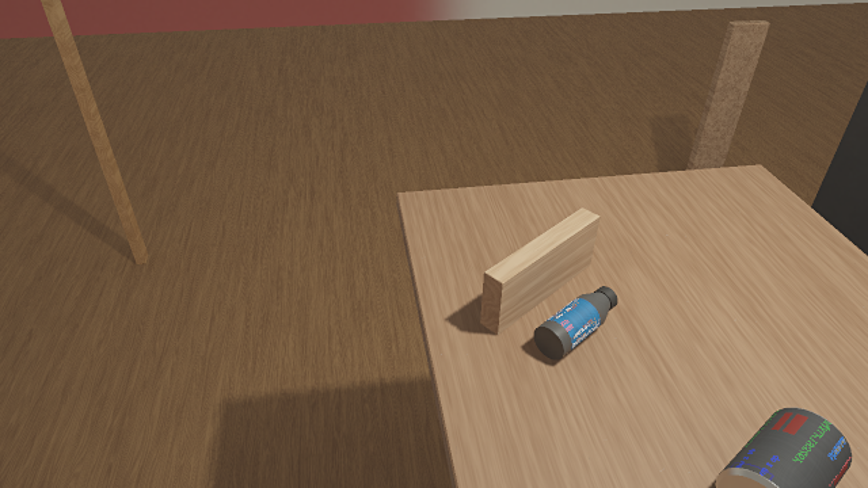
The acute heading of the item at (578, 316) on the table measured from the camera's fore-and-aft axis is 47°.
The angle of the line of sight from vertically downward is 53°.
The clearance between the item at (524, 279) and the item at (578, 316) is 0.040 m.
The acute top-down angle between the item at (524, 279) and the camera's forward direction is 45°.
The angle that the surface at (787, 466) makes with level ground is 3°.
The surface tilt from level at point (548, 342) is 90°.
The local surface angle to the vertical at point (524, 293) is 0°.
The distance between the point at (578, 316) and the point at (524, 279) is 0.076 m.
